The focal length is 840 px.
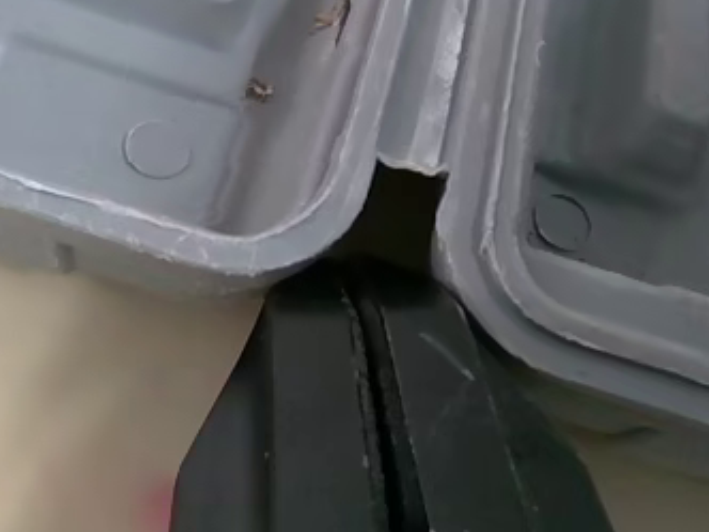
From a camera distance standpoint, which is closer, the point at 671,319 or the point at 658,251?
the point at 671,319

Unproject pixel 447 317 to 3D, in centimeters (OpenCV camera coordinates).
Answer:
(0.8, 0.4, 7.5)

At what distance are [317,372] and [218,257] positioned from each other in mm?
14

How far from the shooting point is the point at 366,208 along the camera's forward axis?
0.274 ft

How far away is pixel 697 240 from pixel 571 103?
0.023 m

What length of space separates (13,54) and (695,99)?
85mm

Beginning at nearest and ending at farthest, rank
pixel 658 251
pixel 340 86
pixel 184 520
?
pixel 184 520 → pixel 340 86 → pixel 658 251

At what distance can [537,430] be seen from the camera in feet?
0.222

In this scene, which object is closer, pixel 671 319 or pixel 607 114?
pixel 671 319

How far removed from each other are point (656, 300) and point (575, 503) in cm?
2.4

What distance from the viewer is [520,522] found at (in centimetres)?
6.1

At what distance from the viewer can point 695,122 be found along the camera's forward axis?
0.107 m

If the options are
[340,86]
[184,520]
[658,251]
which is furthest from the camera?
[658,251]

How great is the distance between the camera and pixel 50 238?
7.8 cm

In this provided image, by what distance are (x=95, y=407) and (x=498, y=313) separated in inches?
1.78

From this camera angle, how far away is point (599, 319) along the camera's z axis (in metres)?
0.080

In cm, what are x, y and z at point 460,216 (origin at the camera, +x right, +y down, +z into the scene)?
(1.0, -0.5, 7.9)

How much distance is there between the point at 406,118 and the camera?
0.082m

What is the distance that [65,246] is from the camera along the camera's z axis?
79 millimetres

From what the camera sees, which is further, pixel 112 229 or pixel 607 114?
pixel 607 114

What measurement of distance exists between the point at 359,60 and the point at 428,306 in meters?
0.027

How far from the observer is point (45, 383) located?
0.091 meters

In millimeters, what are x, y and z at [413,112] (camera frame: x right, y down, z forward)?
(6, -15, 82)
